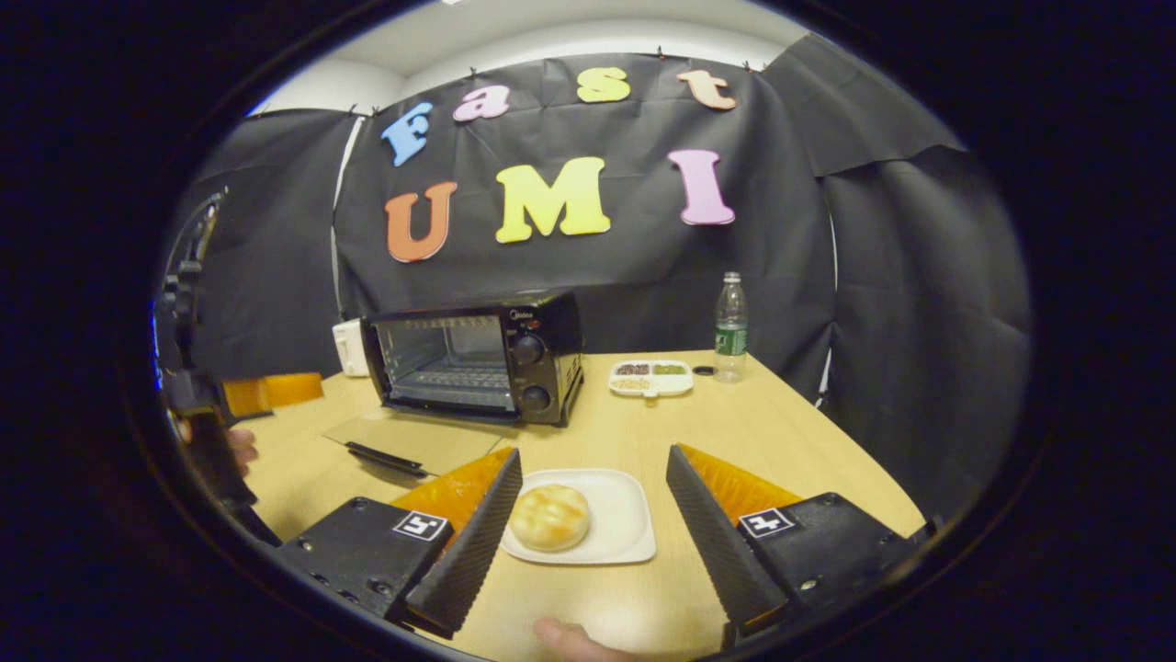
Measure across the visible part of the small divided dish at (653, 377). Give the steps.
True span ≈ 15.8 cm
Opposite edges: (608, 379), (693, 379)
Span in the image = 693 − 608 = 85 px
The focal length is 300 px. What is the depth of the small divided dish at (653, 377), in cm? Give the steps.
Depth = focal length × true span / span in the image = 300 × 15.8 / 85 = 55.8 cm
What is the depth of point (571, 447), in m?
0.362
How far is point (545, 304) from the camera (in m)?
0.378
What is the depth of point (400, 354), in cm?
47.4
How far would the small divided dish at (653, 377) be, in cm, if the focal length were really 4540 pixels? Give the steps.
Depth = focal length × true span / span in the image = 4540 × 15.8 / 85 = 843.9 cm
